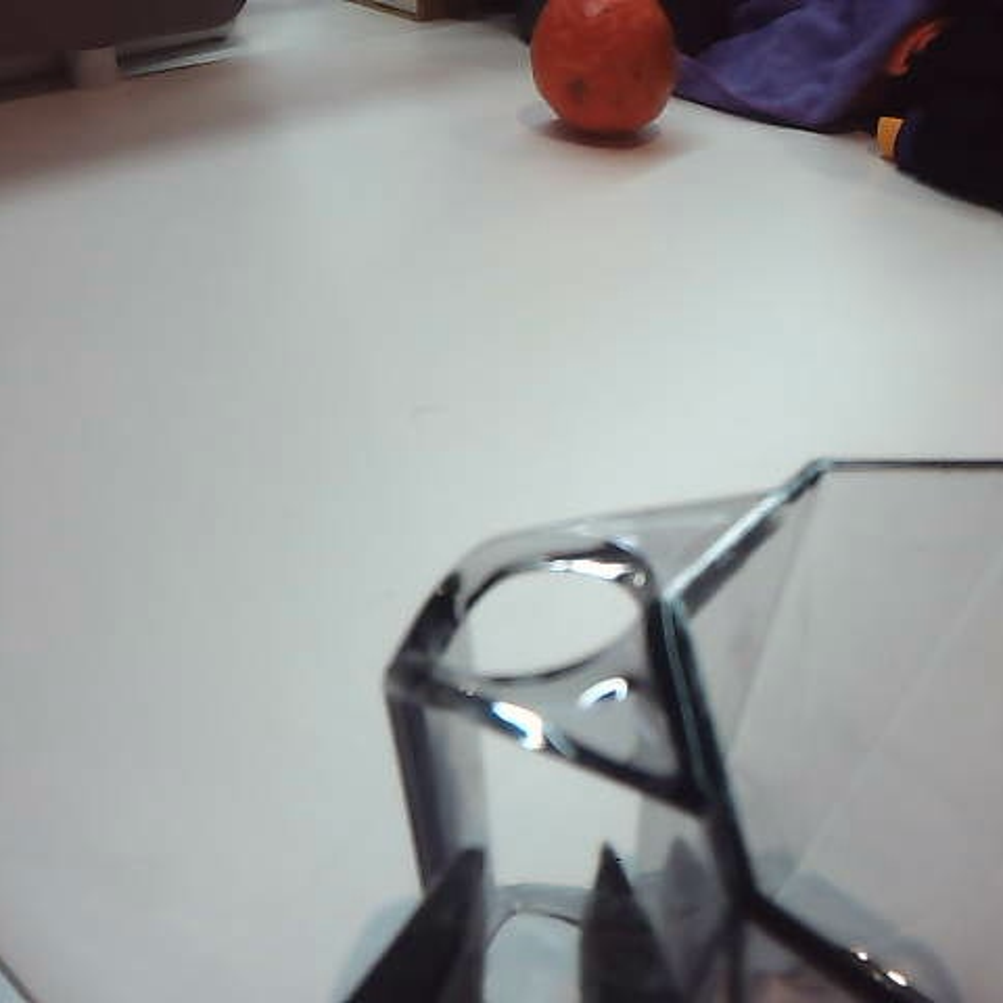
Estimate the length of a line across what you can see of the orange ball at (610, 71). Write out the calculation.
Actual size ≈ 7.6 cm
Opposite edges: (531, 71), (675, 71)
Size in pixels = 675 − 531 = 144 px
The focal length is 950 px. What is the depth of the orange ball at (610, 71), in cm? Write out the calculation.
Depth = focal length × actual size ÷ size in pixels = 950 × 7.6 ÷ 144 = 50.1 cm
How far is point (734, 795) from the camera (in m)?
0.194
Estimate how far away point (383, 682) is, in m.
0.205
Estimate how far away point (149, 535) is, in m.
0.239
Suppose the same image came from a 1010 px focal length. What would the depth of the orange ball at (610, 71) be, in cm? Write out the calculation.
Depth = focal length × actual size ÷ size in pixels = 1010 × 7.6 ÷ 144 = 53.3 cm
